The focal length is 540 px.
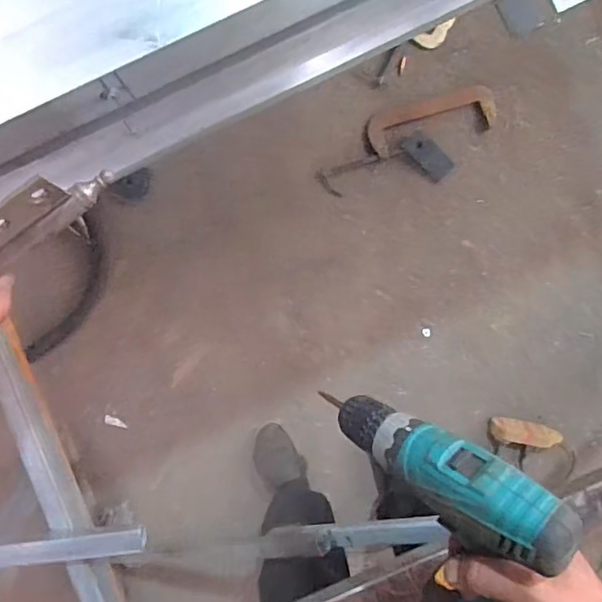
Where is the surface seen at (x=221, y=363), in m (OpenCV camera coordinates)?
(-0.209, 0.164, 1.401)

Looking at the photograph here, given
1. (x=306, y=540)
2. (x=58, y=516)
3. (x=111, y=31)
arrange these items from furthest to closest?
1. (x=306, y=540)
2. (x=58, y=516)
3. (x=111, y=31)

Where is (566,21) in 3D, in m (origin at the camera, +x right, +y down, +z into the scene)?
(0.679, -0.716, 1.373)

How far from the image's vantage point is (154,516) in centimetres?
133.4

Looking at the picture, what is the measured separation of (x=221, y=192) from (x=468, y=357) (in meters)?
0.757

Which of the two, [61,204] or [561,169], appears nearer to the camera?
[61,204]

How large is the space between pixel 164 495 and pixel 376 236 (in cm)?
85.0

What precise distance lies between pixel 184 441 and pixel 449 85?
1138 millimetres

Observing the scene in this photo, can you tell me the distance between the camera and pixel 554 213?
54.77 inches

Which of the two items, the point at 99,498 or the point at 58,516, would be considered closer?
the point at 58,516

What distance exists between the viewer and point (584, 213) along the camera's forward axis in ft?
4.587

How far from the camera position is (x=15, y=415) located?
0.490 m

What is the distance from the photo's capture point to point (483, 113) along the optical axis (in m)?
1.373

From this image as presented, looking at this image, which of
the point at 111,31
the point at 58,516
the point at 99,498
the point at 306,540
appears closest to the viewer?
the point at 111,31

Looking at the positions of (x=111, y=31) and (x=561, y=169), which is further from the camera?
(x=561, y=169)

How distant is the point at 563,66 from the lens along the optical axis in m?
1.369

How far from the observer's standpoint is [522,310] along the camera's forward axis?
139.1 cm

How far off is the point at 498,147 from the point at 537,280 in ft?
1.174

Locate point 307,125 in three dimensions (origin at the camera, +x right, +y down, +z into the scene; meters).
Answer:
(0.017, -0.445, 1.358)

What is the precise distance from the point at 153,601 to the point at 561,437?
1069 millimetres

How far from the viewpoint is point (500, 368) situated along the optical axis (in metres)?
1.373

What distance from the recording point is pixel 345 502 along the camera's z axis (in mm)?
1279

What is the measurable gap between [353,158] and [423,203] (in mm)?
216
